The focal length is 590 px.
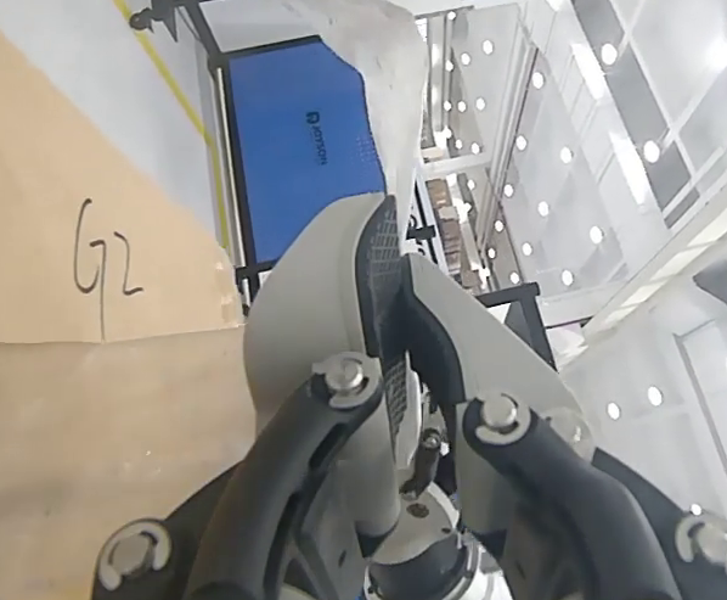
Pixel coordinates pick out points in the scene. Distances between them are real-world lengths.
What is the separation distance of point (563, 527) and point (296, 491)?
3.5 cm

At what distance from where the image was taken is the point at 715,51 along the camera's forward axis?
4.51 m

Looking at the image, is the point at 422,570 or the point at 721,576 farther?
the point at 422,570

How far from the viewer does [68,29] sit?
1976mm

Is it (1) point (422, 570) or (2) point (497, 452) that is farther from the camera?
(1) point (422, 570)

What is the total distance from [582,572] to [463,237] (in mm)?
6171

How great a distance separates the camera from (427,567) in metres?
0.33

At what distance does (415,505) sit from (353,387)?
25.4cm

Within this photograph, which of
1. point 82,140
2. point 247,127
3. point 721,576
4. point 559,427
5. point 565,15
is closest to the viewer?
point 721,576

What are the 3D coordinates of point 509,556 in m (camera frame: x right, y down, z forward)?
(0.022, 0.039, 0.089)

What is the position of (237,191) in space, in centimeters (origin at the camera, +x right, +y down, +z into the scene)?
(-74.1, -64.2, 352.4)

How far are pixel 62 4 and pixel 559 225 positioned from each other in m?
5.46

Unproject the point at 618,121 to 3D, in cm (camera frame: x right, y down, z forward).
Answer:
(245.4, -172.5, 528.0)

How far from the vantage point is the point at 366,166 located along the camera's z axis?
11.426 feet

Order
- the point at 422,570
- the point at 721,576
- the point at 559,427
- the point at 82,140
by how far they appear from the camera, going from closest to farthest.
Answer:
the point at 721,576
the point at 559,427
the point at 82,140
the point at 422,570

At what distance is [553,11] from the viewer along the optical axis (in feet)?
16.84

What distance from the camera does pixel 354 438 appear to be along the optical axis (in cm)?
9.0

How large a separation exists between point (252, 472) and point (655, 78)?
5.85m

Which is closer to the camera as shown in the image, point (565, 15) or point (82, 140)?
point (82, 140)

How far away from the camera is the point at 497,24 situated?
543.3 centimetres

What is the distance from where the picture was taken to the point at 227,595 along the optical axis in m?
0.07

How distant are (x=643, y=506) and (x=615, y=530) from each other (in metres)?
0.01

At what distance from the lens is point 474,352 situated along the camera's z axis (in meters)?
0.10
